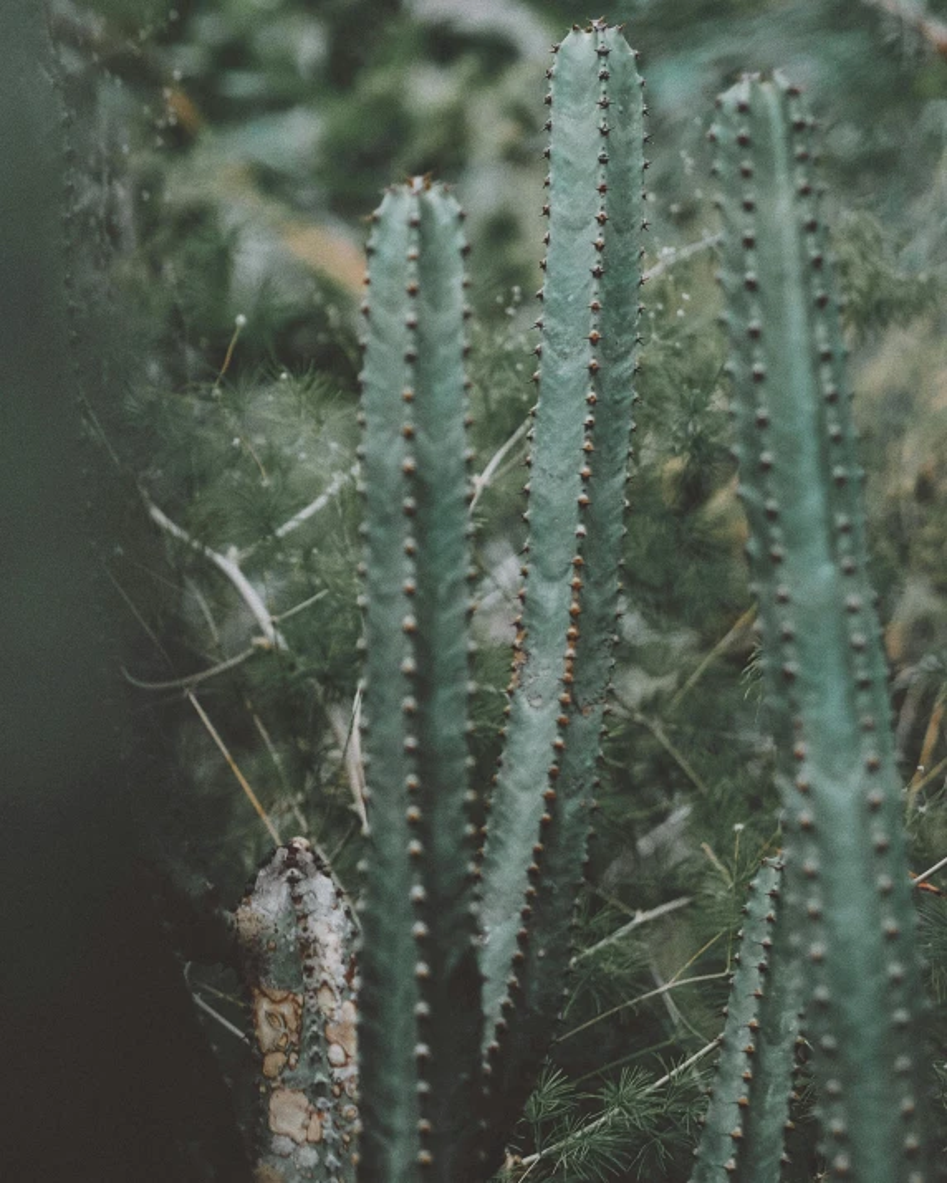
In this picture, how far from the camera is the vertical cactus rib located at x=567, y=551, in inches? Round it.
34 inches.
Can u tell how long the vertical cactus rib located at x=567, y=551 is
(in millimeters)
540 millimeters.
